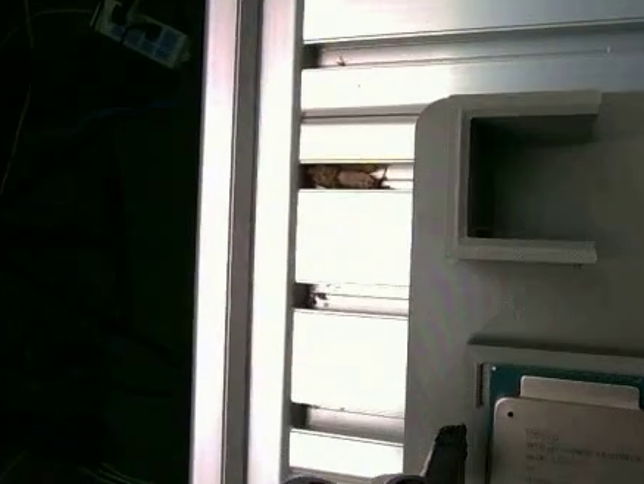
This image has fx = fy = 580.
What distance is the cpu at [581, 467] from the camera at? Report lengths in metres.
about 0.138 metres
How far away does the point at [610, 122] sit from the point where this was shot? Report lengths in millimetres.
about 145 millimetres
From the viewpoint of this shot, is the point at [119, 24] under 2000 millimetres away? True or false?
true
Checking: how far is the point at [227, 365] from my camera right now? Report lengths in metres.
about 0.176 metres
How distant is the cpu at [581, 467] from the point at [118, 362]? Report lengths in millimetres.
about 1107 millimetres
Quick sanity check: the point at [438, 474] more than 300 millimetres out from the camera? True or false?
false
